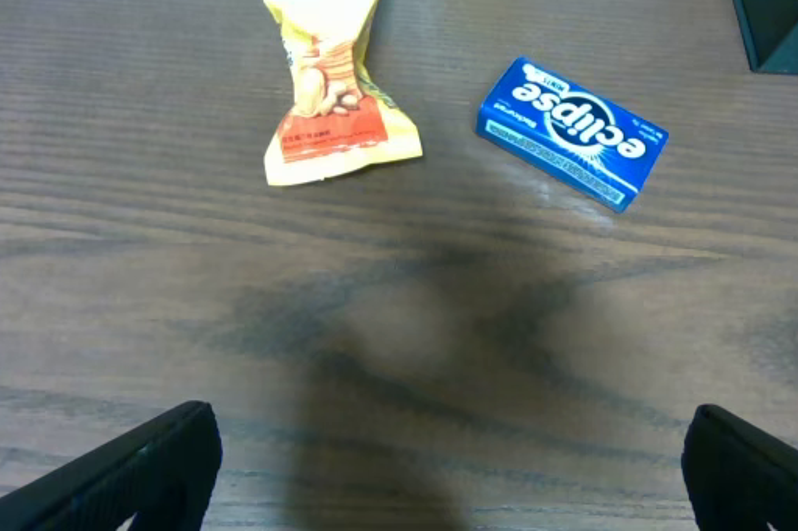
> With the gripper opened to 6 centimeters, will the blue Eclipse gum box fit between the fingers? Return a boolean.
true
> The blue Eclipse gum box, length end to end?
7.5 centimeters
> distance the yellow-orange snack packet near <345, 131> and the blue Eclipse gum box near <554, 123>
8.8 centimeters
